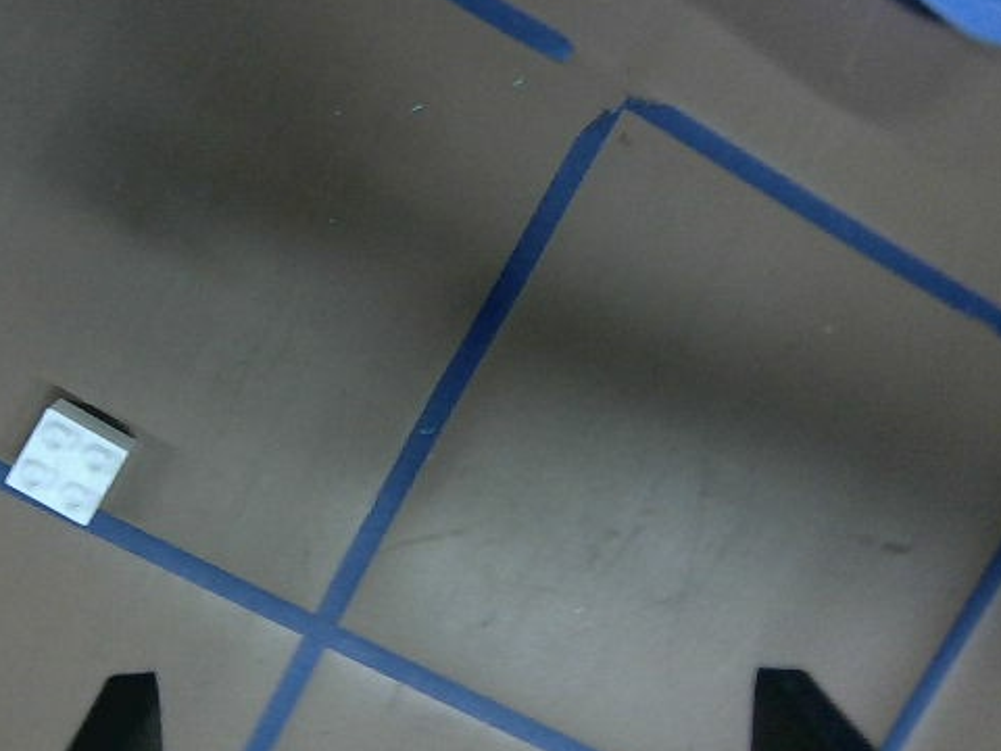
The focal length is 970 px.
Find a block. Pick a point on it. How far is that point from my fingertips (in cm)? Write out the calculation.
Where the fingertips would meet: at (460, 684), depth: about 16.0 cm
Block: at (71, 459), depth: about 34.4 cm
Forward = object depth - fingertip depth = 34.4 - 16.0 = 18.4 cm
Right of the fingertips: about -12.4 cm
Down from the fingertips: about -1.4 cm
Straight-line distance = sqrt(forward^2 + right^2 + down^2) = sqrt(18.4^2 + (-12.4)^2 + (-1.4)^2) = 22.2 cm
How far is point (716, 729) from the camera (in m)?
0.401
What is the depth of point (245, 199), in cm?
35.7
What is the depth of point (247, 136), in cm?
35.4
